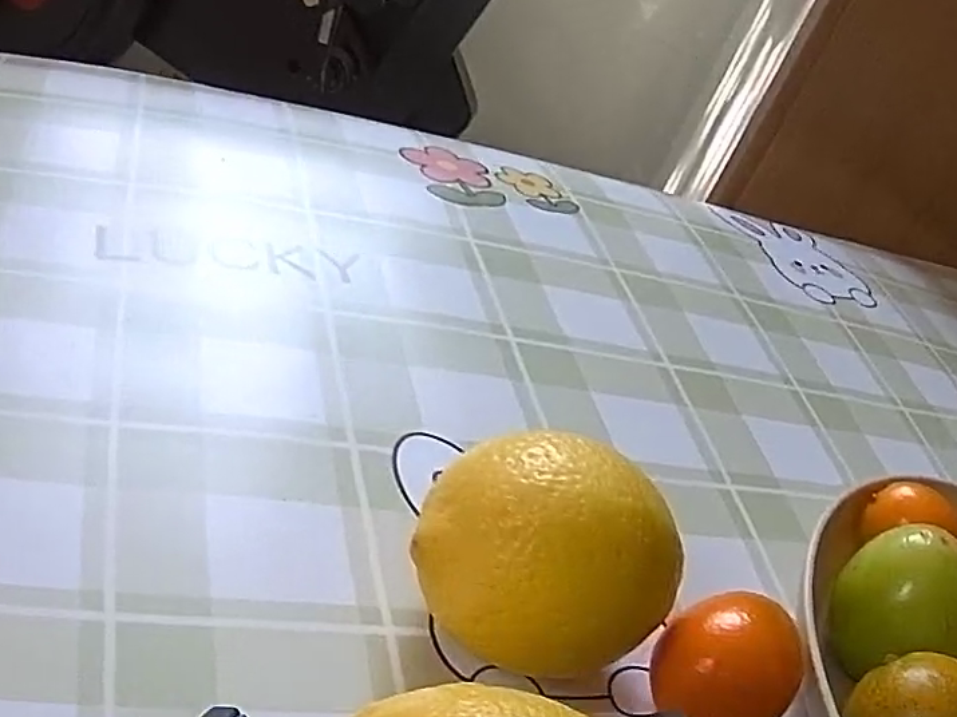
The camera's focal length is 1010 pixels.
Carrying the green apple to the lemon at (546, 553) means a horizontal move to the left in the frame.
To place the orange at (726, 662) at the green apple, the robot would have to move it horizontally to the right in the image.
Along the image's vertical axis, the lemon is displaced from the orange at (726, 662) in this direction: up.
